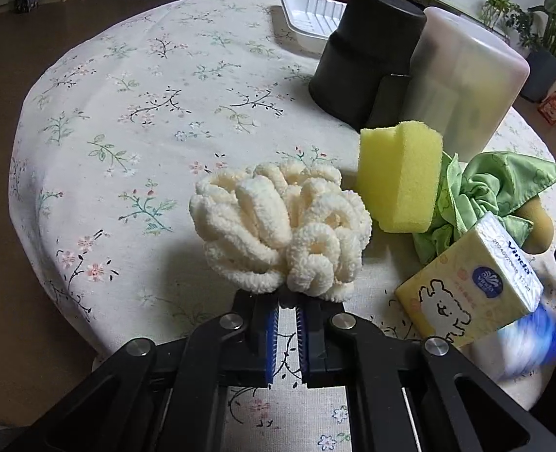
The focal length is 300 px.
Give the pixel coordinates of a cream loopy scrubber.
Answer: [281, 233]
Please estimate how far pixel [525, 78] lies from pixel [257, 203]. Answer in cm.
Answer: 27.7 cm
